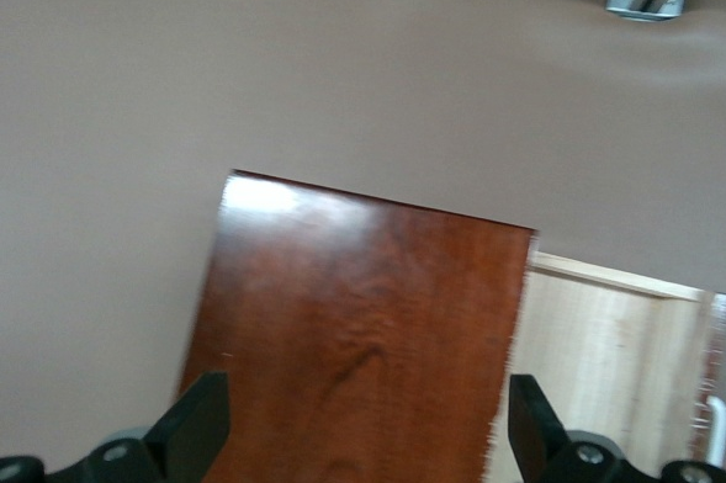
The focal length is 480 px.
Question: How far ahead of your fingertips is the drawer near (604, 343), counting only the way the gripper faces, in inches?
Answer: 9.9 inches

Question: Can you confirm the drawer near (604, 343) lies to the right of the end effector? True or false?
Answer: true

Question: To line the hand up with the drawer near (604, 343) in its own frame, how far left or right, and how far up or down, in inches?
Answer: 7.6 inches to the right, 2.8 inches down

